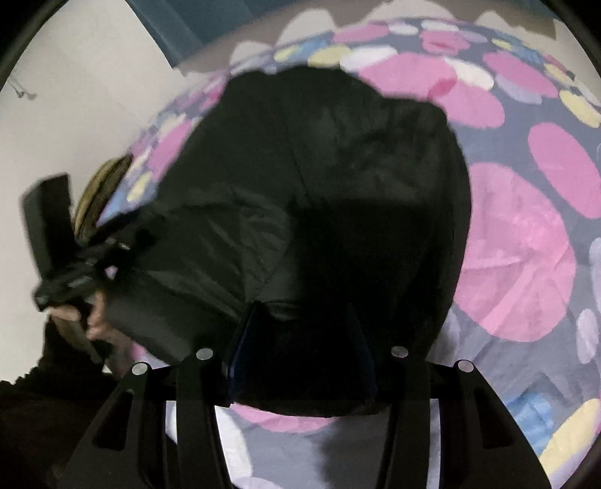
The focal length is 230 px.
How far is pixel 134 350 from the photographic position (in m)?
0.246

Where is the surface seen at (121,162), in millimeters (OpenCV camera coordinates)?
(-683, -342, 615)

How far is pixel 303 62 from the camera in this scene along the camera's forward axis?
391 mm

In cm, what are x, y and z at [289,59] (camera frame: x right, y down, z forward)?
(-3.6, -47.7, 42.2)

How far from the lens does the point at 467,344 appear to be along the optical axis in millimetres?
120

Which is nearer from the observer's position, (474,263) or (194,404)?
(194,404)

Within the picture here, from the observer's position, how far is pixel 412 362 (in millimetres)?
68

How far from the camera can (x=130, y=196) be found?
1.586 feet

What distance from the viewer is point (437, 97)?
0.703 ft

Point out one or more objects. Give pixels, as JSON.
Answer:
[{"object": "jacket", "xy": [338, 180]}]

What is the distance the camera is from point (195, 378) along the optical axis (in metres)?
0.061

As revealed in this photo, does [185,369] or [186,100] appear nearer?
[185,369]

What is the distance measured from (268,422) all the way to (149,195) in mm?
484

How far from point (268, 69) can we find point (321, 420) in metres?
0.670

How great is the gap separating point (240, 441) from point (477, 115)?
428 millimetres

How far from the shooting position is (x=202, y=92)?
58.6cm

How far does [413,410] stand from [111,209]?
2.759 ft
